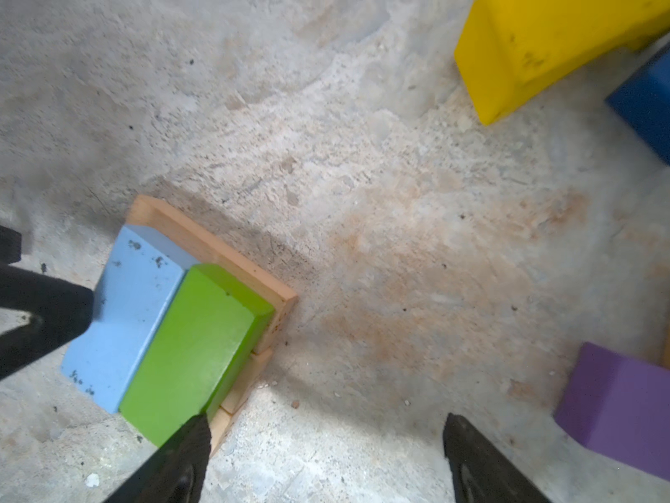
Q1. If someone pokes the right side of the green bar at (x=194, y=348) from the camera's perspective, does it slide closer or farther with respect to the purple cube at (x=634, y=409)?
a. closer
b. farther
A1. b

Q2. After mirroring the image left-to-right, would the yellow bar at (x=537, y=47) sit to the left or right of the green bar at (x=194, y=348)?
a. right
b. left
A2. b

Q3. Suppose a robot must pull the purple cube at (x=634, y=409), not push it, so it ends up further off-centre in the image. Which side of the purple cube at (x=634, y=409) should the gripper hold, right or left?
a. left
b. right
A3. b

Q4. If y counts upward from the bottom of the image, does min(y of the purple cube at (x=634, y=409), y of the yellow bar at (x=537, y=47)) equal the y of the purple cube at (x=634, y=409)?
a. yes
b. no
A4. a

